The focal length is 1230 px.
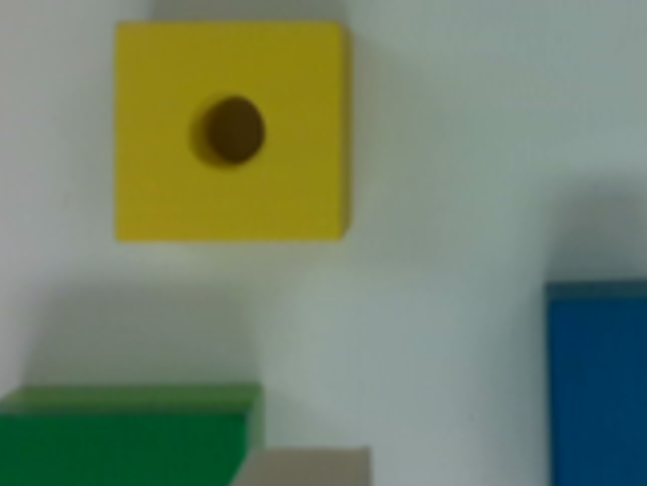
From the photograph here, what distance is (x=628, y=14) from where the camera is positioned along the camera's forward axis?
0.29 metres

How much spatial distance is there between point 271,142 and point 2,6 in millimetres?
81

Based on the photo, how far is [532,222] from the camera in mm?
299

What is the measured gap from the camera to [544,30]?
294 mm

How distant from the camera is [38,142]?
1.009ft

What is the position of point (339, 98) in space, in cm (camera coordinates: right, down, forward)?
(0.3, -3.2, 27.2)

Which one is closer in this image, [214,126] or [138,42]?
[138,42]

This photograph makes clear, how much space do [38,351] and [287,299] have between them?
2.45 inches

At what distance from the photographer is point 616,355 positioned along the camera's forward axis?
272 mm

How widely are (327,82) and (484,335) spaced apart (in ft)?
0.25

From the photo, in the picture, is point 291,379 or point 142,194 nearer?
point 142,194

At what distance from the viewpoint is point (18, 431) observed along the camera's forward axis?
11.21 inches

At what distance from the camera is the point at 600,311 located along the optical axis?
0.889 feet

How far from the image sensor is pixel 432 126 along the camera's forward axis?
299 millimetres

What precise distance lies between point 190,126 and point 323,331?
6.4cm

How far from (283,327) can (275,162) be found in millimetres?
51

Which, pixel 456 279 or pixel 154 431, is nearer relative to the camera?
pixel 154 431

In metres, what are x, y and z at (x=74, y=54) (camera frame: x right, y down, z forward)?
(-0.060, -0.046, 0.304)

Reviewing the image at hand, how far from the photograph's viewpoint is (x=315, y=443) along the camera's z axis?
12.20 inches

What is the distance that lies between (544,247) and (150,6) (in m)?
0.11

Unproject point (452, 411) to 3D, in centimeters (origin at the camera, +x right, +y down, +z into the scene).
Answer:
(3.2, 4.2, 30.6)
